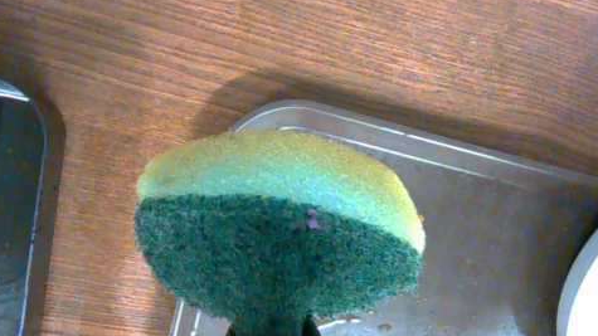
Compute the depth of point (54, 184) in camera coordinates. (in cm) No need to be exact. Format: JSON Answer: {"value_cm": 22}
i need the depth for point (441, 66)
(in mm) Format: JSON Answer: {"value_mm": 248}
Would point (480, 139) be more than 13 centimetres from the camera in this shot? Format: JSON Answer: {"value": true}
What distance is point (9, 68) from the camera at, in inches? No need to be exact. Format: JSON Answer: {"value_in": 8}
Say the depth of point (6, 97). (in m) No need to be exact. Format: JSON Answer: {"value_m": 0.21}
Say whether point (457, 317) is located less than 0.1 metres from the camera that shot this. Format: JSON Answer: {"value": false}
